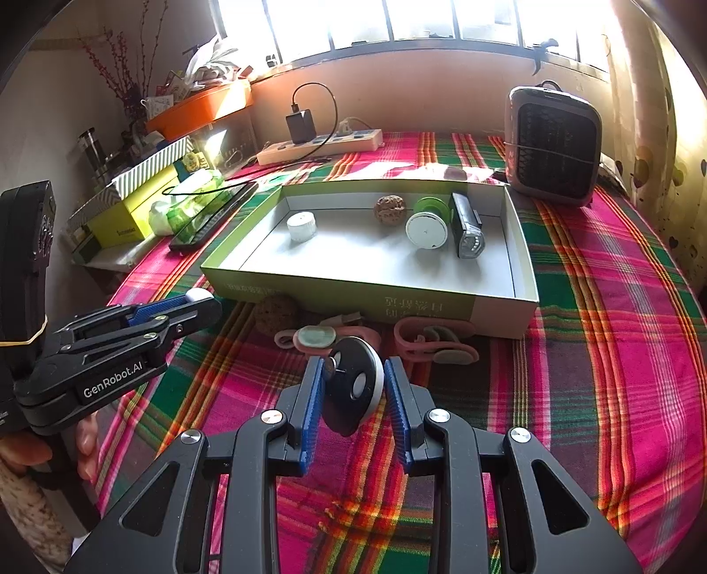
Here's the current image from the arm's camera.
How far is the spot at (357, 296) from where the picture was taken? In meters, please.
approximately 0.159m
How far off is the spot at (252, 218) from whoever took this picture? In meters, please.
approximately 0.252m
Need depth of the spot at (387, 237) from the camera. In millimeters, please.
approximately 234mm
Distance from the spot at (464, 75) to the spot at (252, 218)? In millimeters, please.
approximately 507mm
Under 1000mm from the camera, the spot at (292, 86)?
yes
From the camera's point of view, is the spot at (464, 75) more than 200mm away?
yes
